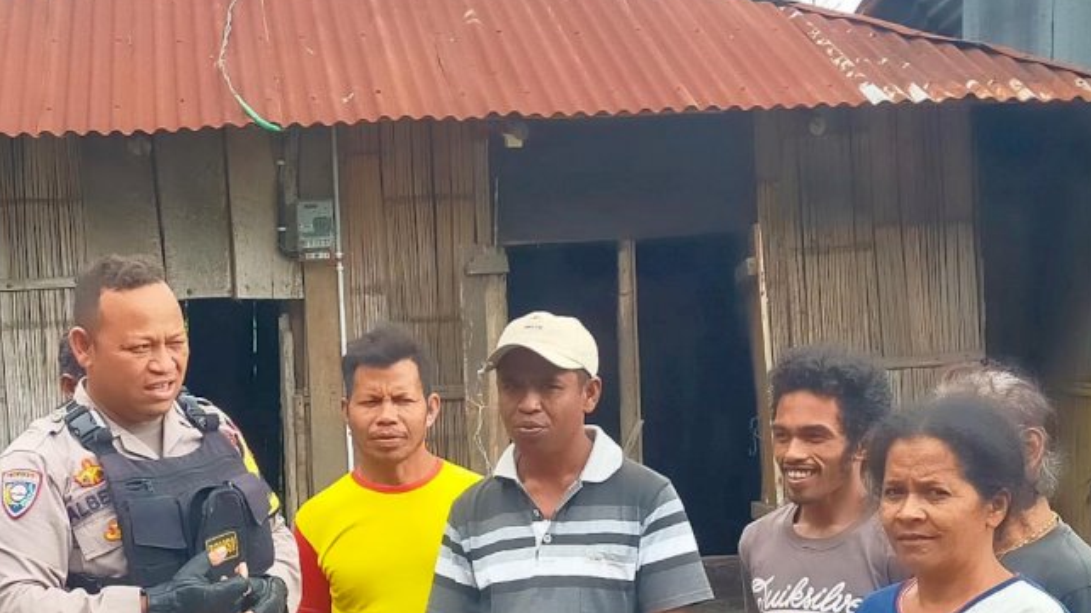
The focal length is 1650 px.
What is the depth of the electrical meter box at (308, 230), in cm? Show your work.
Edge pixels: (308, 199), (308, 260)
Physical size ≈ 27.0 cm
Size in the image = 260 - 199 = 61 px
Depth = focal length · physical size / size in the image = 1650 · 27.0 / 61 = 730.3 cm
